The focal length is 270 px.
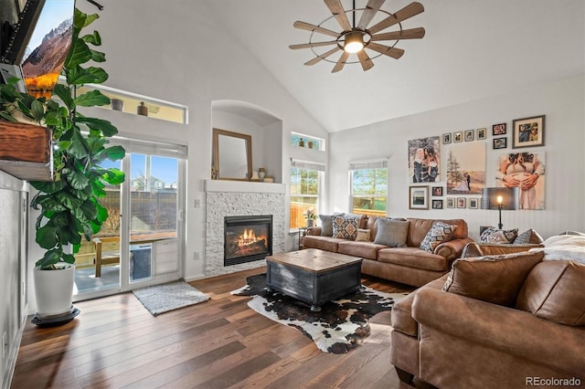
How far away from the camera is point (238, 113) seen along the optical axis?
18.1 feet

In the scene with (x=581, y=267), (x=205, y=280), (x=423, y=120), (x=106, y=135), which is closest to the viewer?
(x=581, y=267)

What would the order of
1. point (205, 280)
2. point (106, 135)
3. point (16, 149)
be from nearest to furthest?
1. point (16, 149)
2. point (106, 135)
3. point (205, 280)

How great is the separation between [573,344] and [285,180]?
4733 mm

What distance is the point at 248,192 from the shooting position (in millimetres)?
4977

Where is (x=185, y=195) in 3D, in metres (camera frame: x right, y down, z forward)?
(-1.67, 0.02, 4.25)

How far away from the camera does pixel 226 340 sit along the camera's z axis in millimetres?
2439

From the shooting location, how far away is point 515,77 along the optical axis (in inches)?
154

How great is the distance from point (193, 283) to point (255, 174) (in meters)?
2.42

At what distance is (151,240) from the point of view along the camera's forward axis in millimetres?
3951

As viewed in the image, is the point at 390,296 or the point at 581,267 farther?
the point at 390,296

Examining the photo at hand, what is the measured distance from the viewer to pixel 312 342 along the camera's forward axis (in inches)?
94.5

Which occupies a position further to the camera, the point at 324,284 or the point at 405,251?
the point at 405,251

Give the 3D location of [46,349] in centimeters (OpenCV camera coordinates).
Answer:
(-206, 130, 229)

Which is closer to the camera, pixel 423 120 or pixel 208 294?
pixel 208 294

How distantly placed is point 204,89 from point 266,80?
1398 millimetres

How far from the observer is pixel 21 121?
3.65 feet

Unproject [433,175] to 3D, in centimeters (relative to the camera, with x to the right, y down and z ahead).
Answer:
(255, -34, 492)

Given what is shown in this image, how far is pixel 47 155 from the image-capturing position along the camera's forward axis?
1.09 meters

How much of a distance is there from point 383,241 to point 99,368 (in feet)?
12.9

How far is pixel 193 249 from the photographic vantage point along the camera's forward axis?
14.0 ft

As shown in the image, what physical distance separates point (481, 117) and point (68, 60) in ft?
17.9

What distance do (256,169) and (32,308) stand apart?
396 cm
